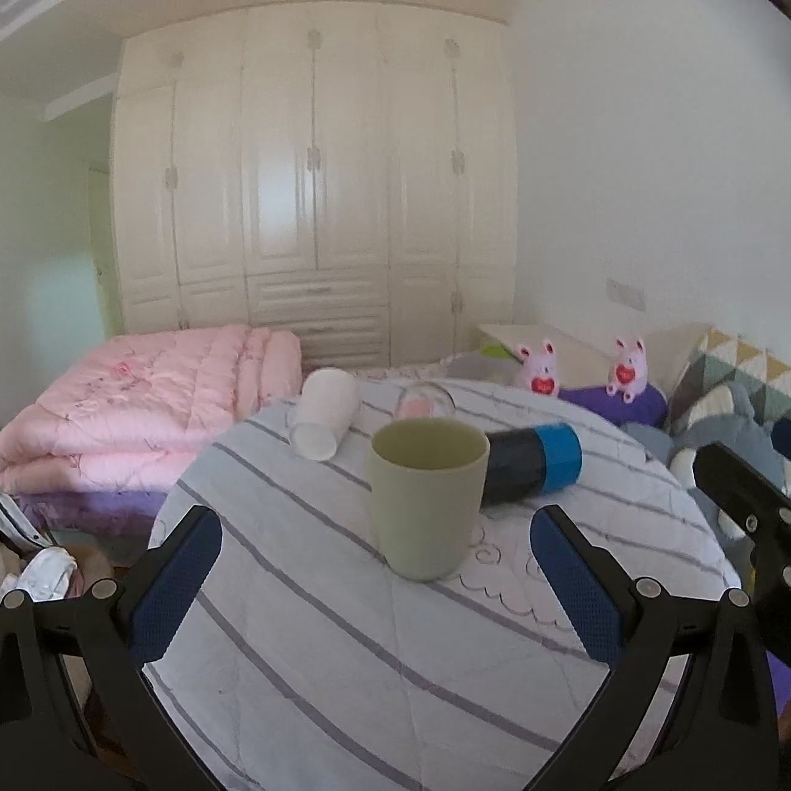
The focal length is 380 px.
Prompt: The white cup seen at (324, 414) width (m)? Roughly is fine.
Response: 0.06m

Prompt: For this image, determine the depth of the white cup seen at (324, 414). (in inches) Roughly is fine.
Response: 15in

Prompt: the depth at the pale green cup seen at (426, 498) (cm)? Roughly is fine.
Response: 21cm

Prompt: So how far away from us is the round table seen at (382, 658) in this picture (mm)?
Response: 191mm

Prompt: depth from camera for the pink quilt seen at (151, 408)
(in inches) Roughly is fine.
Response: 33in

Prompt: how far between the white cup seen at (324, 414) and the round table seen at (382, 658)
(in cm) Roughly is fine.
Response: 25cm

